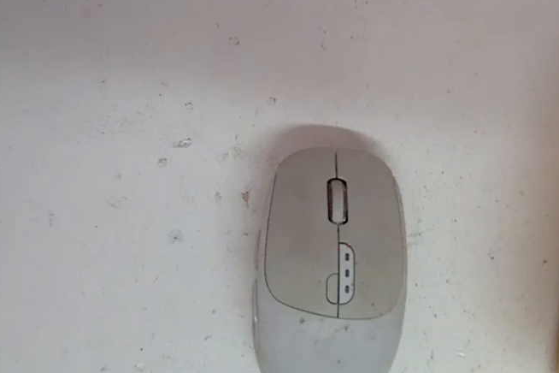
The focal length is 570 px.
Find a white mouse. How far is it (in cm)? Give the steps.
Pixel: (332, 253)
Opposite edges: (256, 281), (405, 285)
Size in the image = √((405 − 256)² + (285 − 281)²) = 149 px
Real size ≈ 6.0 cm
Distance = focal length × real size / size in the image = 570 × 6.0 / 149 = 23.0 cm
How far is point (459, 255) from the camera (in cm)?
26.4
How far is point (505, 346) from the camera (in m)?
0.27
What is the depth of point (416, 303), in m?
0.26
